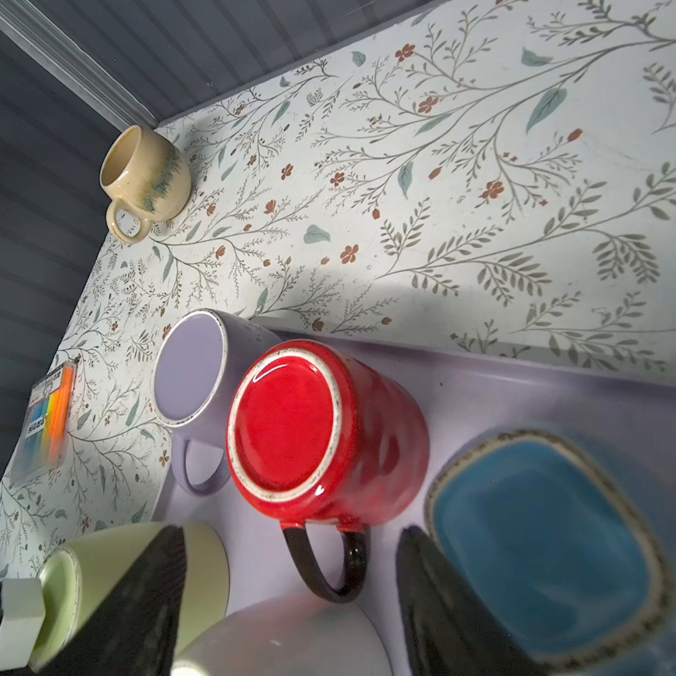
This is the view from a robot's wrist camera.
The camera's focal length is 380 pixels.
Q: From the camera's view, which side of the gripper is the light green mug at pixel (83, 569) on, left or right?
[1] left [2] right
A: 1
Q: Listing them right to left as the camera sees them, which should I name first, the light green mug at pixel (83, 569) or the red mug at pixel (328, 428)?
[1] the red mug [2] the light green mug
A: 1
